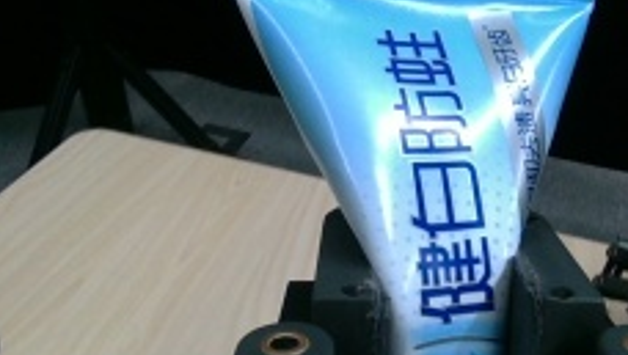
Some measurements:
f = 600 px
Query: Tell which is farther away: the point at x=61, y=224 or the toothpaste tube at x=433, y=251.
Result: point at x=61, y=224
Query: Say whether the point at x=348, y=260 sits closer to the lens than the point at x=207, y=284 does. True or false?
Result: True.
Query: Estimate the distance from the camera to the point at x=373, y=295. Report lengths in cm.
Result: 7.6
Query: depth from camera for the point at x=480, y=320
Report lengths in cm.
Result: 8.2
